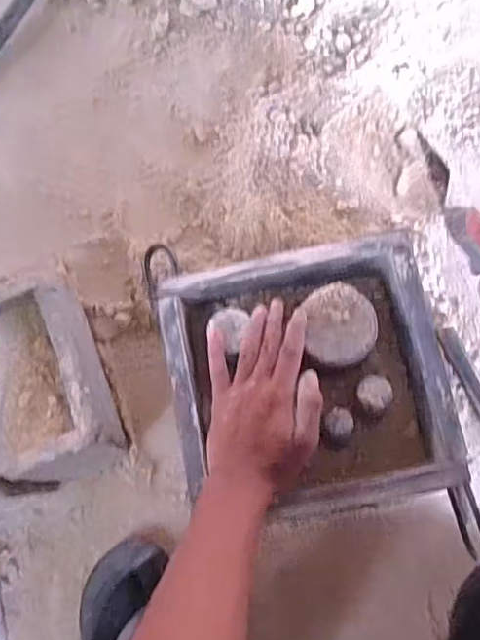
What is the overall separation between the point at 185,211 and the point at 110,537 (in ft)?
1.25

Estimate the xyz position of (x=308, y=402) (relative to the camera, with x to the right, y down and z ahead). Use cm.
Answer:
(5.6, 6.9, 46.9)

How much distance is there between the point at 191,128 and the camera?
734 millimetres

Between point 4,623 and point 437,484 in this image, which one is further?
point 4,623

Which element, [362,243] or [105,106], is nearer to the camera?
[362,243]

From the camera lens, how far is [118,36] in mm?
784

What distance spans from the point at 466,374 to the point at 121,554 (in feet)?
1.34

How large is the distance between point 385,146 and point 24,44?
52.7 cm

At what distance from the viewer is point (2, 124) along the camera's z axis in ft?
2.51

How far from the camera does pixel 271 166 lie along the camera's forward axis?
26.87 inches

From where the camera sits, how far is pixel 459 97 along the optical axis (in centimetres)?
71.9

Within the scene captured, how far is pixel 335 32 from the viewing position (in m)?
0.74

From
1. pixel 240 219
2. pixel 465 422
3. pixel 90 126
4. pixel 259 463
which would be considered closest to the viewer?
pixel 259 463

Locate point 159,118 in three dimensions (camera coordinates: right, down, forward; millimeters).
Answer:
(-100, -247, 747)

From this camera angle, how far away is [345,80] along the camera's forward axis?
0.70 m

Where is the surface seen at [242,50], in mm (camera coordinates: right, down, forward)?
(4, -333, 757)

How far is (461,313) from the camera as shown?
640 millimetres

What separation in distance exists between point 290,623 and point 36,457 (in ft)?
1.01

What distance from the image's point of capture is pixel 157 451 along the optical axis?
0.62 meters

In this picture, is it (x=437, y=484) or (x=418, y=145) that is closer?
(x=437, y=484)

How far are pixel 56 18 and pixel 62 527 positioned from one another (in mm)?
642

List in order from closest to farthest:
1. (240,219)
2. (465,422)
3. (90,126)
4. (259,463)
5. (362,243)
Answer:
1. (259,463)
2. (362,243)
3. (465,422)
4. (240,219)
5. (90,126)

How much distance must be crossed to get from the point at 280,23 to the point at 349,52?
0.10 meters
